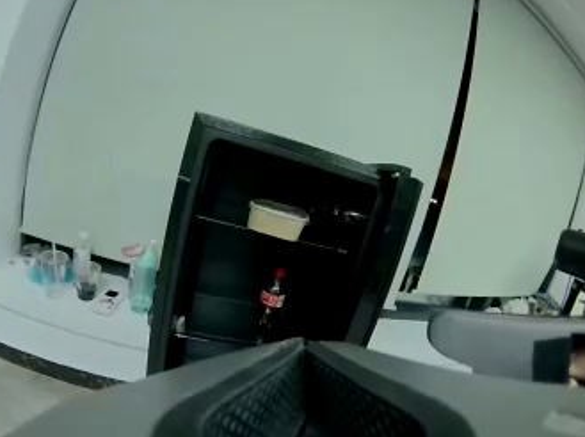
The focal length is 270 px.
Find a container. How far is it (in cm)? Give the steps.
Position in the image: (274, 219)
Edge pixels: (249, 210), (303, 227)
Size in pixels = sqrt((303 - 249)^2 + (227 - 210)^2) = 57 px
Actual size: about 10.6 cm
Distance = focal length * actual size / size in pixels = 270 * 10.6 / 57 = 50.2 cm
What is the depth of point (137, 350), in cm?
81.2
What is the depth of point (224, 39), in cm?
89.1
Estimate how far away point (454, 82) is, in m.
1.168
